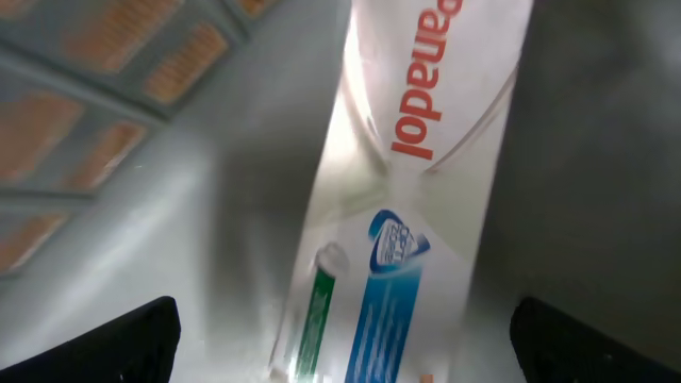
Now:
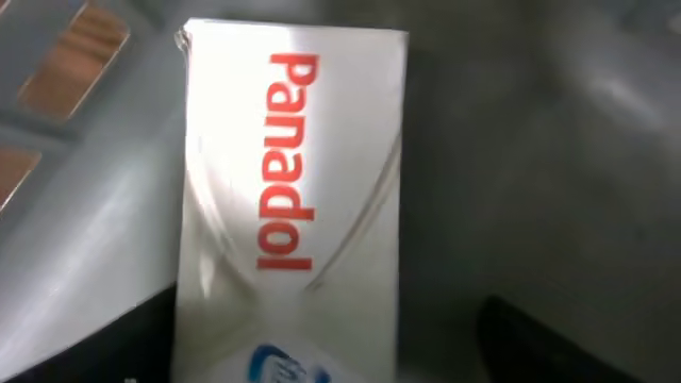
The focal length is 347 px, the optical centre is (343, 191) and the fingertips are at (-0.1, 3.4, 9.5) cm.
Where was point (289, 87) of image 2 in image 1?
[438, 15]
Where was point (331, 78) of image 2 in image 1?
[470, 14]
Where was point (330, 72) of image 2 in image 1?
[470, 10]
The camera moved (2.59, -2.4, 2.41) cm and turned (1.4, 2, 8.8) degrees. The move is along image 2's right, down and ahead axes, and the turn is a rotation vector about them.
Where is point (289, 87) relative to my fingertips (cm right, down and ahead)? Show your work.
In image 1: (438, 15)
Lens distortion: small
Corrected for the turn = (438, 15) rotated by (-1.4, -2, -8.8) degrees = (397, 16)
Shift in x = 397 - 289 = 108 px
Pixels from centre = 397 - 343 = 54 px
Depth = (focal length · move right - pixels from centre · move ahead) / shift = (347 · 2.59 - 54 · 2.41) / 108 = (898.73 - 130.14) / 108 = 768.59 / 108 = 7.1 cm
Right of the camera = (x - centre x) · depth / focal length = (289 - 343) · 7.1 / 347 = -1.1 cm
Down from the camera = (y - centre y) · depth / focal length = (87 - 191) · 7.1 / 347 = -2.1 cm
Offset = (right, down, depth) - fingertips = (-1.1, -2.1, 7.1) - (-0.1, 3.4, 9.5) = (-1.0, -5.5, -2.4) cm
If I closed now, would that point be between the fingertips? no
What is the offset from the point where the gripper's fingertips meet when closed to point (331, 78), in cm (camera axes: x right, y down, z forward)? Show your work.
In image 1: (470, 14)
Lens distortion: small
Corrected for the turn = (470, 14) rotated by (-1.4, -2, -8.8) degrees = (428, 10)
Shift in x = 428 - 331 = 97 px
Pixels from centre = 428 - 343 = 85 px
Depth = (focal length · move right - pixels from centre · move ahead) / shift = (347 · 2.59 - 85 · 2.41) / 97 = (898.73 - 204.85) / 97 = 693.88 / 97 = 7.2 cm
Right of the camera = (x - centre x) · depth / focal length = (331 - 343) · 7.2 / 347 = -0.2 cm
Down from the camera = (y - centre y) · depth / focal length = (78 - 191) · 7.2 / 347 = -2.3 cm
Offset = (right, down, depth) - fingertips = (-0.2, -2.3, 7.2) - (-0.1, 3.4, 9.5) = (-0.1, -5.7, -2.3) cm
If I closed now, would that point be between the fingertips? no
